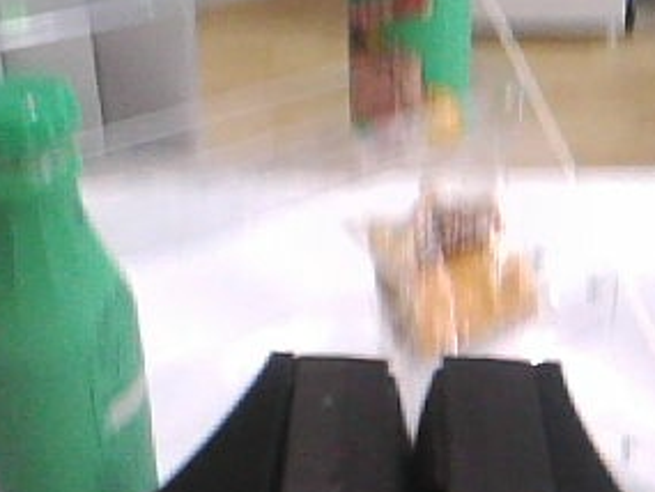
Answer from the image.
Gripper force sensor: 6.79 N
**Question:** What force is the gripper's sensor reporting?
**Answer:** 6.79 N

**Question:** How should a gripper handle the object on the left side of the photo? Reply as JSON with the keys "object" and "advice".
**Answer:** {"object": "green bottle", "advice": "Grip it around the body with steady, moderate force and keep it upright so it doesn't tip over."}

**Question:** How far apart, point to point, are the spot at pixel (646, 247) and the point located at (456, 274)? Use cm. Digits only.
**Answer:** 36.1

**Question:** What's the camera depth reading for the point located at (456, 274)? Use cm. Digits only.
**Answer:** 56.0

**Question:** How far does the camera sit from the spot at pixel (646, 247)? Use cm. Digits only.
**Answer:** 86.8

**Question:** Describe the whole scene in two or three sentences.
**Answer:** A dark two-fingered gripper reaches over a white surface toward a blurry orange-tan item that looks like a package. A green bottle stands on the left, and something green and reddish-brown is visible at the top. Grey shapes and a tan floor-like area fill the background, and the picture is blurred.

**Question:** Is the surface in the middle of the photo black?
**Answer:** No, the surface is white.

